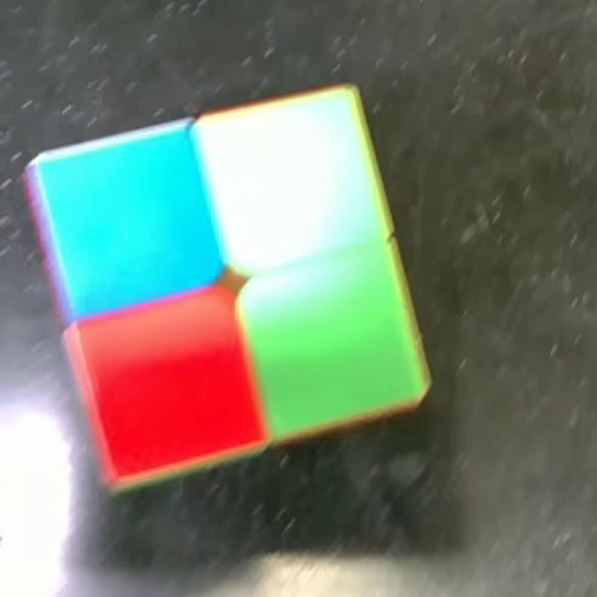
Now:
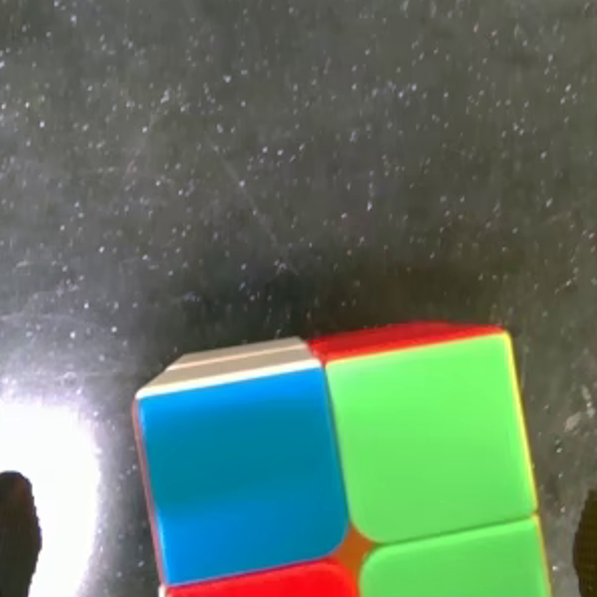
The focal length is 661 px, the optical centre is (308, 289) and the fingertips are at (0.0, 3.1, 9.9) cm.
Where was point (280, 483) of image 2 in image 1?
[163, 226]
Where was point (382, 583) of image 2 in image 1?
[258, 308]
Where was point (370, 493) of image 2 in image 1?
[242, 230]
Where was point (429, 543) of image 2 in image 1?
[296, 270]
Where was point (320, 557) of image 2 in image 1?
[202, 288]
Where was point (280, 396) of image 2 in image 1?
[158, 154]
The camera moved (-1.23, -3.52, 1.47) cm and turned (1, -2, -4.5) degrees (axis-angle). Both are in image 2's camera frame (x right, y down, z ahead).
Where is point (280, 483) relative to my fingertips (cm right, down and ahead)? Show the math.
In image 1: (163, 226)
Lens distortion: small
With the camera's turn undone = (163, 226) rotated by (-1, 2, 4.5) degrees = (192, 228)
Disparity in y = 228 - 483 = -255 px
Pixels from centre = 228 - 289 = -61 px
Depth = (focal length * move down - pixels from centre * move ahead) / disparity = (661 * (-3.52) - (-61) * 1.47) / (-255) = (-2326.72 - (-89.67)) / (-255) = -2237.05 / (-255) = 8.8 cm
Right of the camera = (x - centre x) * depth / focal length = (280 - 308) * 8.8 / 661 = -0.4 cm
Down from the camera = (y - centre y) * depth / focal length = (483 - 289) * 8.8 / 661 = 2.6 cm
Offset = (right, down, depth) - fingertips = (-0.4, 2.6, 8.8) - (0.0, 3.1, 9.9) = (-0.4, -0.5, -1.1) cm
If I closed now, would that point be between the fingertips? yes
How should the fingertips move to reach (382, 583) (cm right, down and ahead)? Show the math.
In image 1: (258, 308)
Lens distortion: small
With the camera's turn undone = (258, 308) rotated by (-1, 2, 4.5) degrees = (279, 316)
Disparity in y = 316 - 583 = -267 px
Pixels from centre = 316 - 289 = 27 px
Depth = (focal length * move down - pixels from centre * move ahead) / disparity = (661 * (-3.52) - 27 * 1.47) / (-267) = (-2326.72 - 39.69) / (-267) = -2366.41 / (-267) = 8.9 cm
Right of the camera = (x - centre x) * depth / focal length = (382 - 308) * 8.9 / 661 = 1.0 cm
Down from the camera = (y - centre y) * depth / focal length = (583 - 289) * 8.9 / 661 = 4.0 cm
Offset = (right, down, depth) - fingertips = (1.0, 4.0, 8.9) - (0.0, 3.1, 9.9) = (1.0, 0.9, -1.0) cm
If I closed now, would that point be between the fingertips? yes
